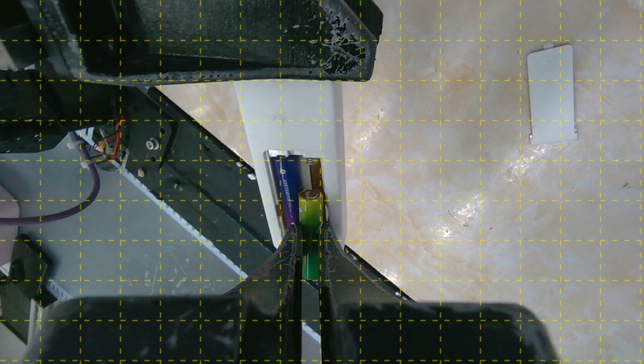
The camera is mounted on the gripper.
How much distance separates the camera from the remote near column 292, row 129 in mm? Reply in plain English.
I'd estimate 118 mm.
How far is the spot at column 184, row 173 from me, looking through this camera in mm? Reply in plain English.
Estimated at 364 mm.
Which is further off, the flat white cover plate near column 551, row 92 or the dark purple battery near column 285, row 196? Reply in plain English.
The flat white cover plate is the more distant one.
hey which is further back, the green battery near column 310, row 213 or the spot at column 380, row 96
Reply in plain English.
That's the spot at column 380, row 96.
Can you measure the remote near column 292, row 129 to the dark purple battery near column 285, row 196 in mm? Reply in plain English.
About 34 mm, straight-line.
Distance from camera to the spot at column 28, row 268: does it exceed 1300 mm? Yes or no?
no
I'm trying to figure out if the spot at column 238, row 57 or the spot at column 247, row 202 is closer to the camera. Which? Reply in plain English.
The nearer one is the spot at column 238, row 57.
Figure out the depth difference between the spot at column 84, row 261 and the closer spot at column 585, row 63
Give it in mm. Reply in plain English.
Looks like 316 mm.
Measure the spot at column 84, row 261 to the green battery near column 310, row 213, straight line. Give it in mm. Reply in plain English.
That's roughly 548 mm.
